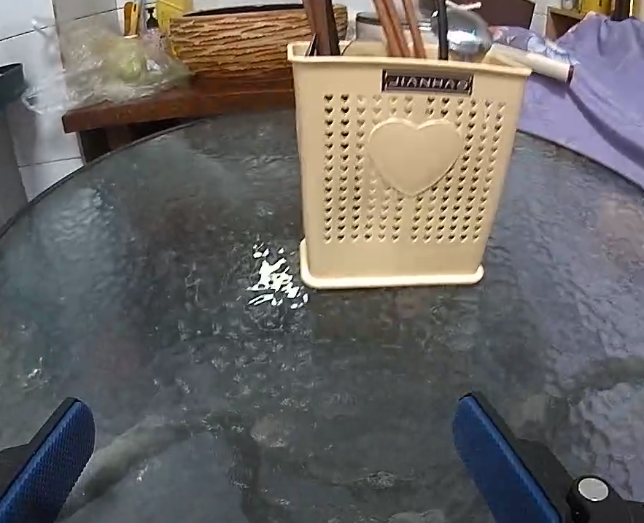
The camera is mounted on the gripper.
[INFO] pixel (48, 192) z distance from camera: 448 millimeters
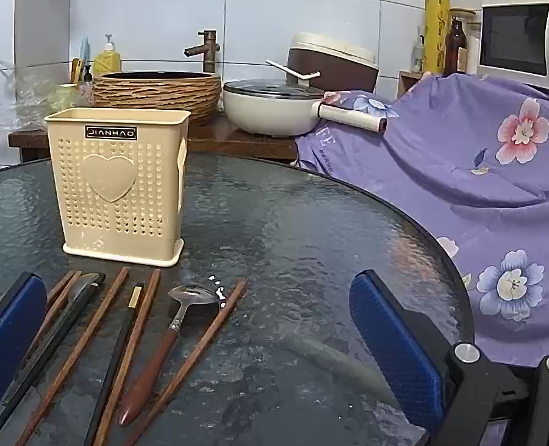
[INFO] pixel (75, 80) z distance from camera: 1139 millimeters
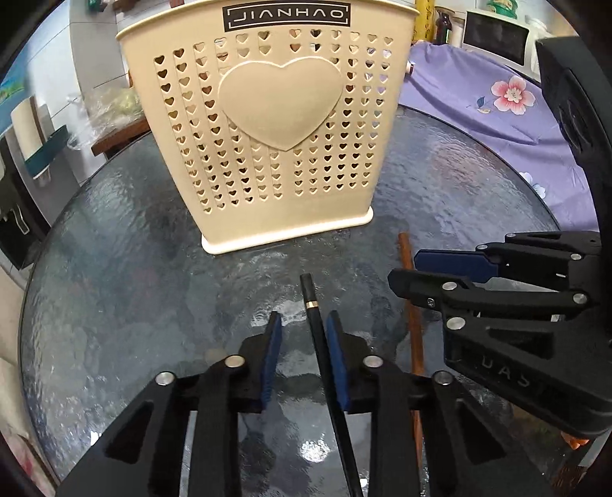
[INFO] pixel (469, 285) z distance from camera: 87 millimeters
